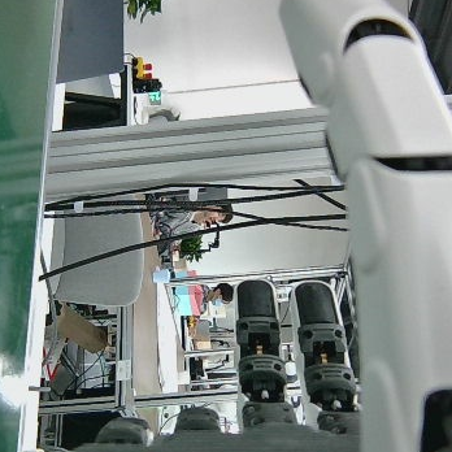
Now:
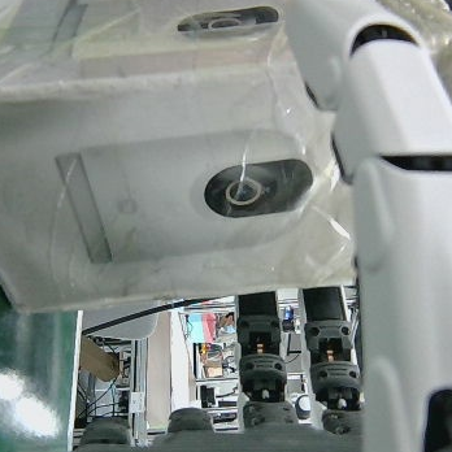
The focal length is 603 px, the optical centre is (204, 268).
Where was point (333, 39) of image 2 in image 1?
moved
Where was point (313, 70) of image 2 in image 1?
moved
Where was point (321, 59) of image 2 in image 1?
moved
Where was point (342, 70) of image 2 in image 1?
moved
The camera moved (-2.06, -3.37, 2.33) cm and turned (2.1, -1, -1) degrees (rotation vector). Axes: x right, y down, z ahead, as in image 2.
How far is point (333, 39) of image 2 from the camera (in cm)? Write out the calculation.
Same point in image 1: it moved, so can't triangulate
Depth by eye ≈ 9.8 cm
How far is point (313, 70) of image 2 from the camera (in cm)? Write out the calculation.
Same point in image 1: it moved, so can't triangulate
Depth by eye ≈ 10.3 cm
